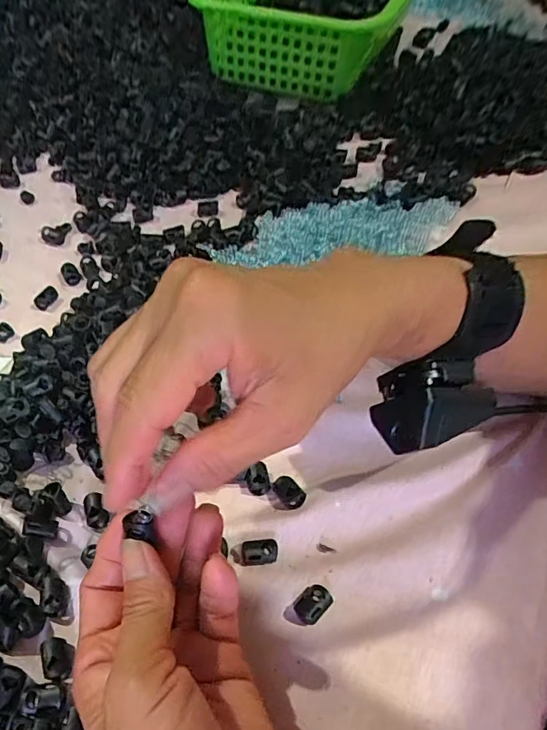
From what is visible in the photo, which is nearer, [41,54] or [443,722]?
[443,722]

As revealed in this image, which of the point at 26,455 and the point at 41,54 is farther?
the point at 41,54

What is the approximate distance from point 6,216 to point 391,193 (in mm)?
359

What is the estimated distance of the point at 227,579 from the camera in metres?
0.175

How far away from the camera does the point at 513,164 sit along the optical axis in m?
0.557

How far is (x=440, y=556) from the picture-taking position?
10.37 inches

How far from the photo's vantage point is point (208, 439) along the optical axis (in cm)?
17.7

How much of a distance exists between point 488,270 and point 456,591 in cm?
15.9

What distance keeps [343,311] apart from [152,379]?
82mm

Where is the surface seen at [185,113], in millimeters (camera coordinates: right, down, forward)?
(-95, -221, 523)

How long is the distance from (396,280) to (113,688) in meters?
0.199

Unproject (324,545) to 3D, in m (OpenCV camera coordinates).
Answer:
(0.028, 0.107, 0.262)

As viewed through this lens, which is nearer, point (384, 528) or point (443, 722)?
point (443, 722)

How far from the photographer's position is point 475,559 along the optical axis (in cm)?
26.5

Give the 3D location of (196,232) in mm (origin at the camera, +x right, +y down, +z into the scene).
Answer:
(-75, -103, 450)

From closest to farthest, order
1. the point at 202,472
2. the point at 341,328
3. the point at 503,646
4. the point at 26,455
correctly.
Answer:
the point at 202,472, the point at 341,328, the point at 503,646, the point at 26,455

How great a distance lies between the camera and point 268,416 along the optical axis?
181 mm

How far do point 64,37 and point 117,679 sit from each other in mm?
670

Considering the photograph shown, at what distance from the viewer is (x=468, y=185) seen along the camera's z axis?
0.526 metres

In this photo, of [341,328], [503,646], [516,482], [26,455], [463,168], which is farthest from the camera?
[463,168]

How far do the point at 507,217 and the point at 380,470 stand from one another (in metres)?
0.299

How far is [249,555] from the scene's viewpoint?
24.6 centimetres

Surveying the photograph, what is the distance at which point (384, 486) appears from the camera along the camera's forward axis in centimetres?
29.2
